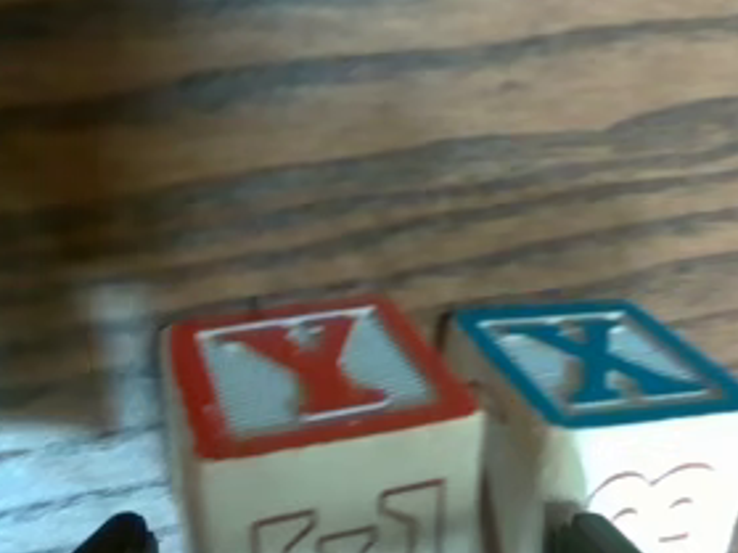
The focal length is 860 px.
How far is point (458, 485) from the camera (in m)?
0.089
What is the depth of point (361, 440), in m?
0.084
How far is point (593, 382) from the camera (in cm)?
10.3
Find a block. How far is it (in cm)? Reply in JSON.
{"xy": [321, 411], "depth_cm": 8.7}
